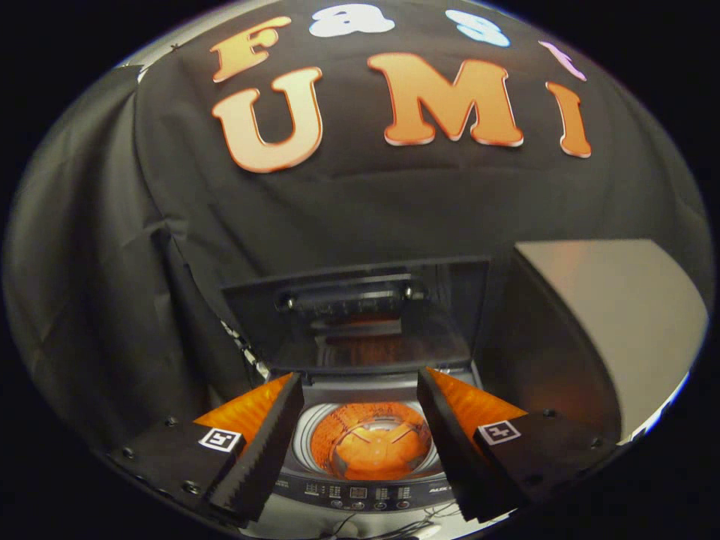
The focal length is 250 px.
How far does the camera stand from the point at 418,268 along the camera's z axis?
28.4 cm

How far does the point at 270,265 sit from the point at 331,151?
431 millimetres

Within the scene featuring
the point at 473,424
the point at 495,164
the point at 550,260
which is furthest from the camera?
the point at 495,164

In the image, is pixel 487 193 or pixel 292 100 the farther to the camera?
pixel 487 193

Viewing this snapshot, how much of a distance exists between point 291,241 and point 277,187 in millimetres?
184

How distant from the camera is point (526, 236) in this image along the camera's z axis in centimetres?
60.6

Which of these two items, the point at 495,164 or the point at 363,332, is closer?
the point at 363,332

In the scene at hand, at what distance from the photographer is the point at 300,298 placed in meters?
0.317

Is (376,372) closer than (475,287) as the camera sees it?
No

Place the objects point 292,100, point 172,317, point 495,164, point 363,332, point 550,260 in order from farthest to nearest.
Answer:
point 172,317
point 495,164
point 292,100
point 363,332
point 550,260

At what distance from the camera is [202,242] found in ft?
2.141

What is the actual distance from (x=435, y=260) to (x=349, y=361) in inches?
9.31

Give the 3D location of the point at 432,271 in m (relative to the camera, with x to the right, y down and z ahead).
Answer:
(0.086, 0.001, 0.284)

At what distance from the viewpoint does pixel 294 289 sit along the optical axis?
0.311 meters

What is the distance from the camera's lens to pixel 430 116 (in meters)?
0.455

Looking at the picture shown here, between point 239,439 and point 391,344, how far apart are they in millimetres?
318

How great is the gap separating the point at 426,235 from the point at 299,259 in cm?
37.3

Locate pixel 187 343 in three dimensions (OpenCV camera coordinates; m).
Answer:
(-0.559, 0.267, 0.617)

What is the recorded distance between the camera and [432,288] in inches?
11.66

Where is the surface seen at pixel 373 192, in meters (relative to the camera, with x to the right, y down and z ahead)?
(0.035, -0.223, 0.586)

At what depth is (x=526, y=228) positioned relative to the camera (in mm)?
592

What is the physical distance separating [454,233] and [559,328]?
46.7 centimetres

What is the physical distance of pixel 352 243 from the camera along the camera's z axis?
0.674m
